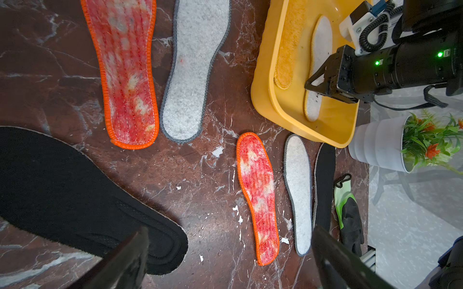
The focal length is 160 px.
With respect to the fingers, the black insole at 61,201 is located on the left.
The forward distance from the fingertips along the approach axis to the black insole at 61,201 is 6 cm.
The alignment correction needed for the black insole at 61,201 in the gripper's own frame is 17 cm to the left and 4 cm down.
